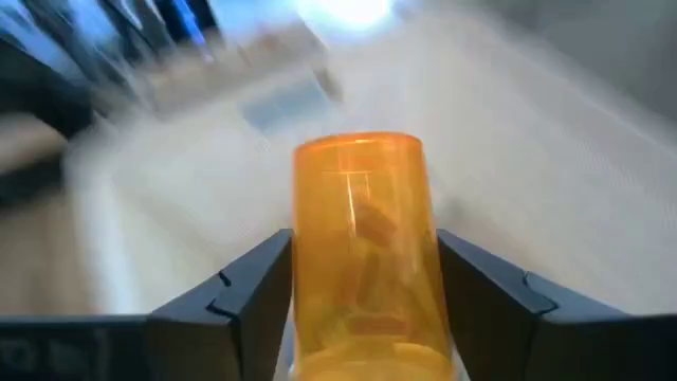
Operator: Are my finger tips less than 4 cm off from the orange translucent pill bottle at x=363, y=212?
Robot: Yes.
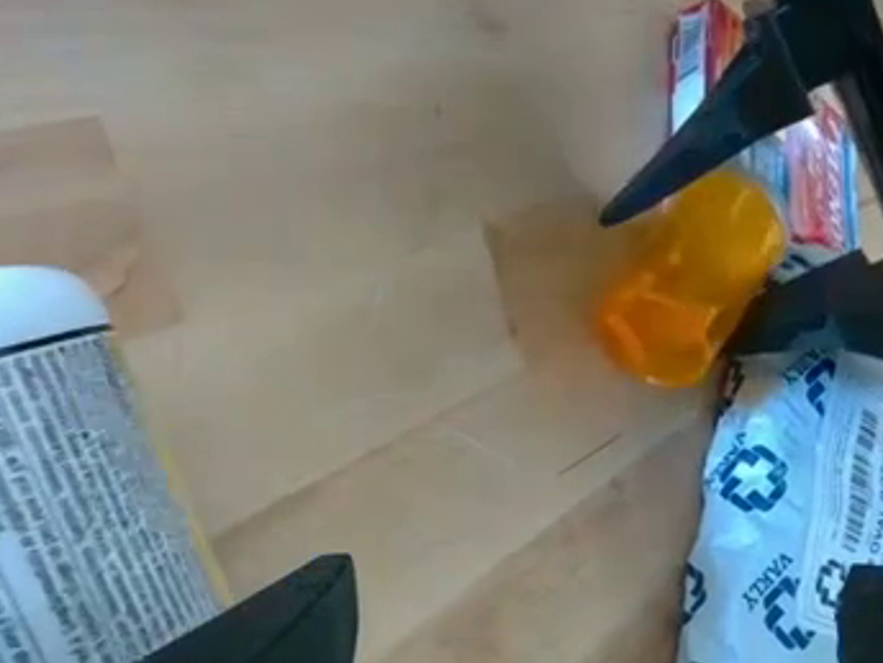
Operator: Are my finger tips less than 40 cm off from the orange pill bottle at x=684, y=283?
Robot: Yes.
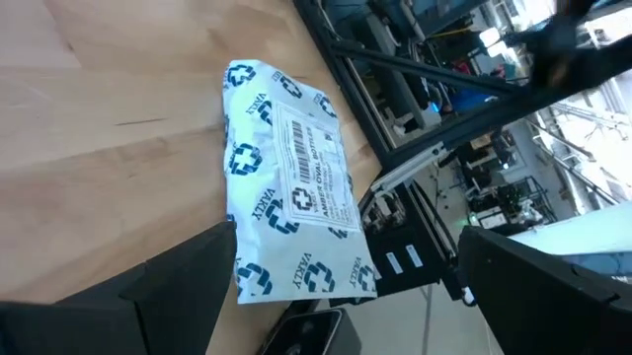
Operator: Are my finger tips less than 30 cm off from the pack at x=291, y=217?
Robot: Yes.
